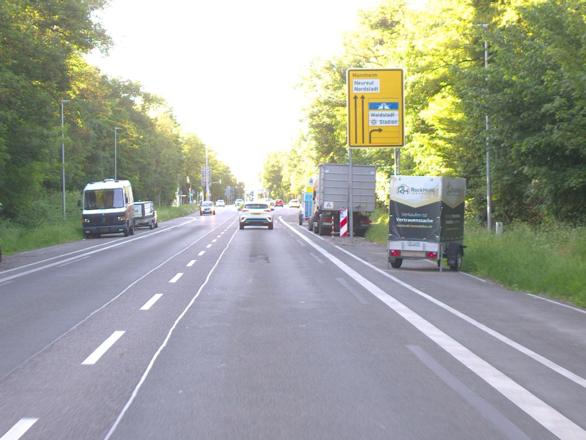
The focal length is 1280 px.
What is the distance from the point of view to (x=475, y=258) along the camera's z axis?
30837 millimetres

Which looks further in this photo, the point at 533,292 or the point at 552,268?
the point at 552,268

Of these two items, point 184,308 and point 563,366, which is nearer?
point 563,366

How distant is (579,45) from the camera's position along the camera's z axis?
136 ft

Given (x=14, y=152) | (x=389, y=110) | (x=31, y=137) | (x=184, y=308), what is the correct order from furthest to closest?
(x=31, y=137) > (x=14, y=152) > (x=389, y=110) > (x=184, y=308)

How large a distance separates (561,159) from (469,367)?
3320cm

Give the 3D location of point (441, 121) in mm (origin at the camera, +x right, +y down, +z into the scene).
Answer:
(7640, -5023, 65890)

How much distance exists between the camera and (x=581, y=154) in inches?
1516

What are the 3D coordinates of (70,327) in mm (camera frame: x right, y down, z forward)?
(-2747, 1316, 15765)

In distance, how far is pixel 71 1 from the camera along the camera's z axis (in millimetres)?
65048

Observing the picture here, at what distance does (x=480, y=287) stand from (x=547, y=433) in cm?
1554

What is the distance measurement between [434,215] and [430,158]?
4231 cm

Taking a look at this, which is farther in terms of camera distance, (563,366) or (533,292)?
(533,292)

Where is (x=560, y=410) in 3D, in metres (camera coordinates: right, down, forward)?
(2.03, 1.44, 9.77)

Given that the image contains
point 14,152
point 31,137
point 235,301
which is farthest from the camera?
point 31,137

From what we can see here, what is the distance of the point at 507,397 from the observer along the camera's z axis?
33.9 ft

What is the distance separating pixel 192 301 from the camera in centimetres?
1979

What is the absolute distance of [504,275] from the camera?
1041 inches

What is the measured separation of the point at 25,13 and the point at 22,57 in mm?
2071

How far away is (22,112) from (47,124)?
387 centimetres

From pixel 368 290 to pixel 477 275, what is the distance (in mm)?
6264

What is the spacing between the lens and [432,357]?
504 inches

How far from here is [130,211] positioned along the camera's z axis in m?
60.2
